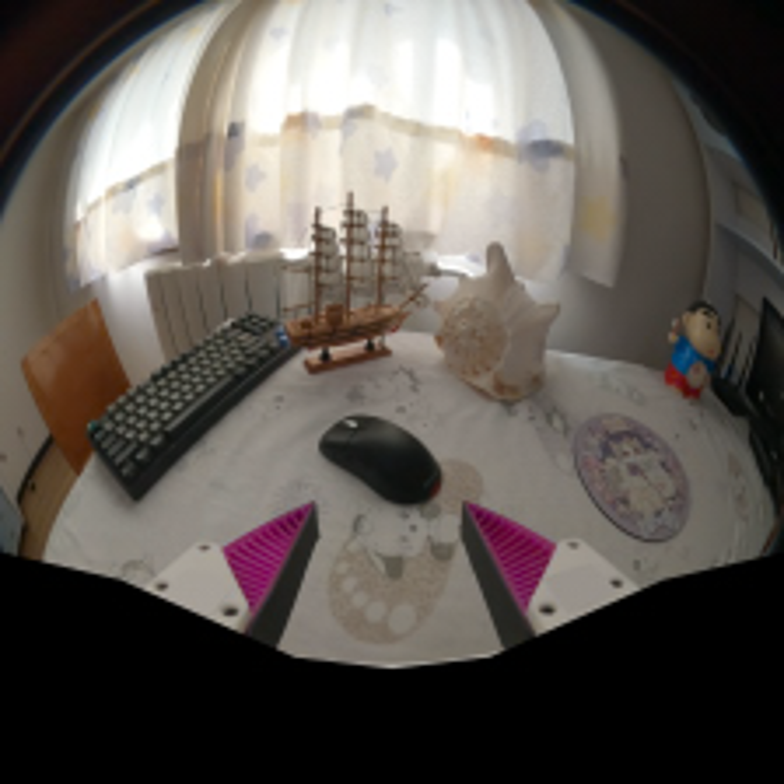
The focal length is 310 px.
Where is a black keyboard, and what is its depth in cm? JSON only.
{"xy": [141, 435], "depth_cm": 23.8}
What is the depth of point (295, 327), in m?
0.37
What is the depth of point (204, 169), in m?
0.45
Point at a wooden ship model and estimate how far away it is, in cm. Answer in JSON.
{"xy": [362, 264], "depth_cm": 36.9}
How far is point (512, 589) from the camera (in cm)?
7.5
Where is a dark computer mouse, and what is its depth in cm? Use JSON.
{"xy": [379, 453], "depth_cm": 26.7}
